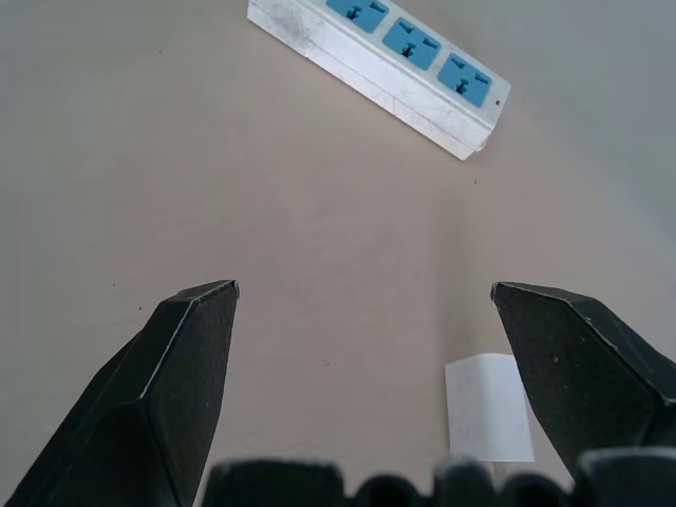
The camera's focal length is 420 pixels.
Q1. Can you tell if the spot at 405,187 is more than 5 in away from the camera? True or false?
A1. true

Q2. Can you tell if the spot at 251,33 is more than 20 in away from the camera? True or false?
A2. false

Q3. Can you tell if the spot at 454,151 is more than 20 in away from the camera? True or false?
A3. false

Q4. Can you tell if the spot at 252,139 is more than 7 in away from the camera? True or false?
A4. true

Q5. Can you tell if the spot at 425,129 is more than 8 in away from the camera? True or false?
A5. true

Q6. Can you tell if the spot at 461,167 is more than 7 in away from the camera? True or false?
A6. true

